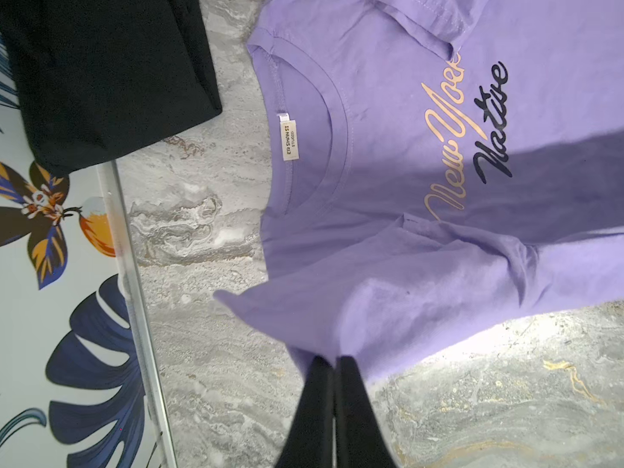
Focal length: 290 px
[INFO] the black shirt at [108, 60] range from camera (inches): 11.4
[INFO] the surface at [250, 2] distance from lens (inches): 11.6
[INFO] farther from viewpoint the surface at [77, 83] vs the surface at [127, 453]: surface at [127, 453]
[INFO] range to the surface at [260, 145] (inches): 12.2
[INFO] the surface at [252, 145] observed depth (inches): 12.2
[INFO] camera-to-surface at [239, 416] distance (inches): 13.5
